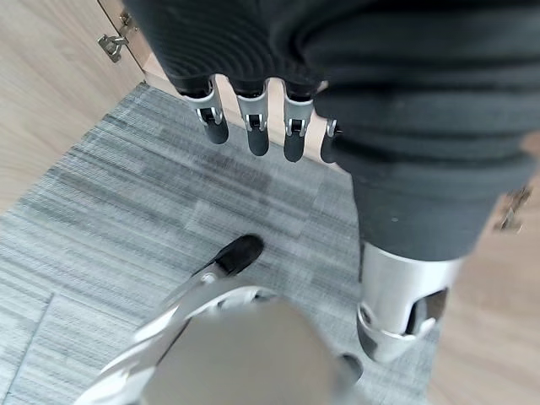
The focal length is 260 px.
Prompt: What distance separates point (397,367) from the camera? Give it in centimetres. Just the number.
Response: 61.5

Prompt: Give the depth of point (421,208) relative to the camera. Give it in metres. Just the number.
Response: 0.061

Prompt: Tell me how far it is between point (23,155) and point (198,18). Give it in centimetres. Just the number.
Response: 60.1

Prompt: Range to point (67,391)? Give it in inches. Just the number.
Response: 21.8

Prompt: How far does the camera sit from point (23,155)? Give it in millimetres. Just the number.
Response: 476

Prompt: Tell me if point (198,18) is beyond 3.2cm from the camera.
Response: Yes

